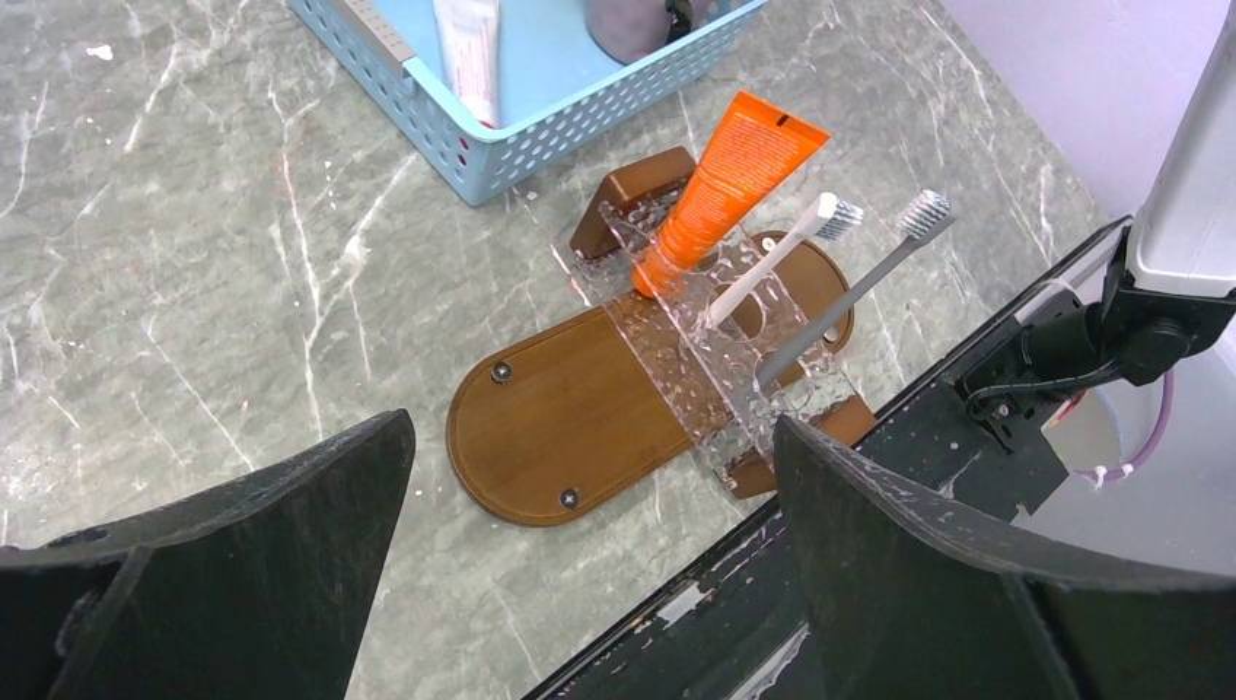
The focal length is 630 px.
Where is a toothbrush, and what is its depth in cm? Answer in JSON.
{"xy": [929, 215], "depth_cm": 24.9}
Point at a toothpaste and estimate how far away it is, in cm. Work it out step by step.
Position in the image: (478, 79)
Opposite edges: (443, 64), (496, 64)
Span in the image = 496 − 443 = 53 px
Physical span ≈ 3.5 cm
Distance from the camera = focal length × physical span ÷ span in the image = 630 × 3.5 ÷ 53 = 41.6 cm
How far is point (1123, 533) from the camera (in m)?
0.51
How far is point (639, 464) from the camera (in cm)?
35.7
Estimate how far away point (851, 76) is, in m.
0.60
